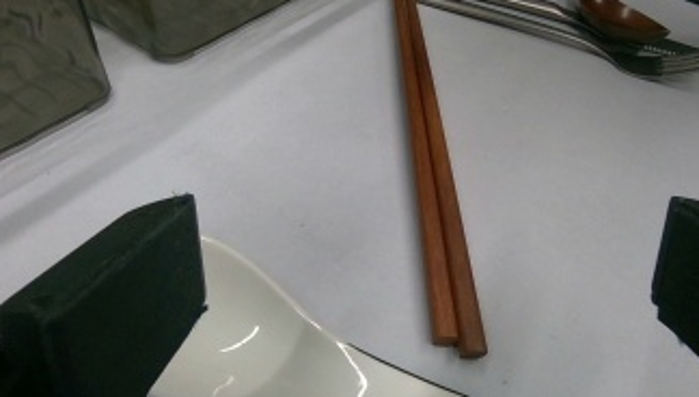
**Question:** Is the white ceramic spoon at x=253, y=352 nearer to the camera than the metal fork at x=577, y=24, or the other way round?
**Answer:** the white ceramic spoon

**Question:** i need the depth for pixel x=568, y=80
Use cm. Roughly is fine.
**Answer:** 24 cm

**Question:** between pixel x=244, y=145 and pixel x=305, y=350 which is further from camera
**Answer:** pixel x=244, y=145

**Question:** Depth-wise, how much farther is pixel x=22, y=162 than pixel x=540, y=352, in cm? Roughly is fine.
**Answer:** 3 cm

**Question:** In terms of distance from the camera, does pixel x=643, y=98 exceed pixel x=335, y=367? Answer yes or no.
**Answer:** yes

